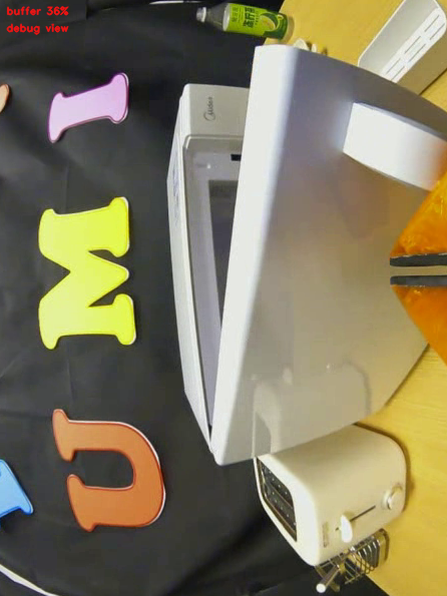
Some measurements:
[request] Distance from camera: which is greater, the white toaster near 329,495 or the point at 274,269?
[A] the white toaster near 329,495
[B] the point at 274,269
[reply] [A] the white toaster near 329,495
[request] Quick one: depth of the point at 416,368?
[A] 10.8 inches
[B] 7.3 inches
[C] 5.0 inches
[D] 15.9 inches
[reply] [A] 10.8 inches
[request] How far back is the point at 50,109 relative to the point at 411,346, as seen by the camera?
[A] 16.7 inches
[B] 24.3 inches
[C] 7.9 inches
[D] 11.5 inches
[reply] [A] 16.7 inches
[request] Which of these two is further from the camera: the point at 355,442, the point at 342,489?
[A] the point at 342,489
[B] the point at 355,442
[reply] [B] the point at 355,442
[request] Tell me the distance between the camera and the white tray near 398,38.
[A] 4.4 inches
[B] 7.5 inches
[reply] [B] 7.5 inches
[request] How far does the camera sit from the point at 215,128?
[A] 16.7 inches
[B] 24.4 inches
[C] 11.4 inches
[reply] [C] 11.4 inches
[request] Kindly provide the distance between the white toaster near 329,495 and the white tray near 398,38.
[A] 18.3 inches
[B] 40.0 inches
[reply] [A] 18.3 inches
